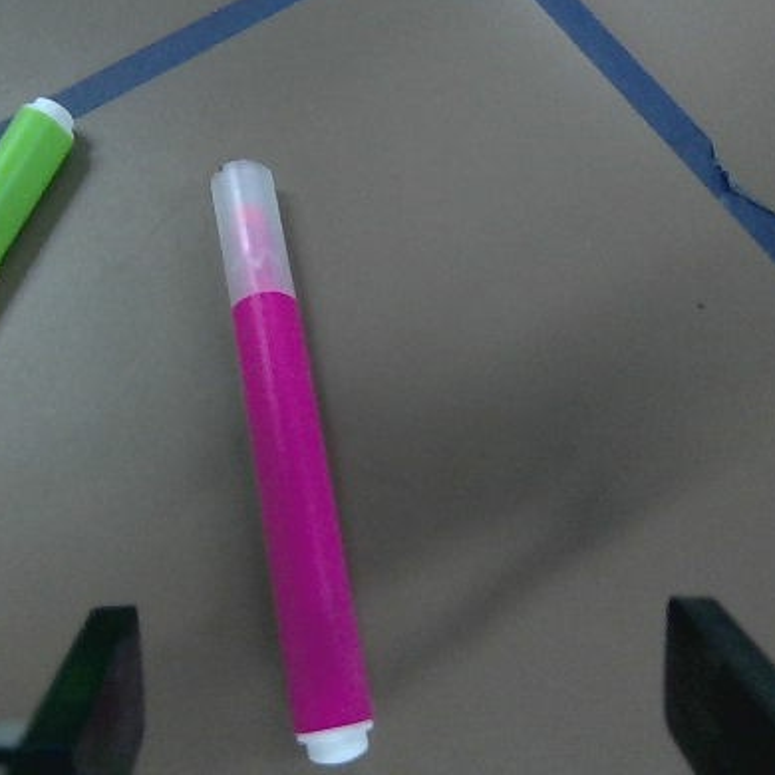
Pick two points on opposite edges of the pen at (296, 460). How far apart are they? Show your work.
True size ~ 1.6 cm
Edge pixels: (255, 468), (327, 455)
Apparent size = sqrt((327 - 255)**2 + (468 - 455)**2) = 73 px
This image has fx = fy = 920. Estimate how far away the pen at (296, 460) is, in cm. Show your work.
Depth = focal length * true size / apparent size = 920 * 1.6 / 73 = 20.2 cm
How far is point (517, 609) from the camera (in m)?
0.197
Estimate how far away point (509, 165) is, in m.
0.236
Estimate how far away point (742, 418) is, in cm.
20.9
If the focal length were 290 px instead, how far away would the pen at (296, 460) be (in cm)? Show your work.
Depth = focal length * true size / apparent size = 290 * 1.6 / 73 = 6.4 cm
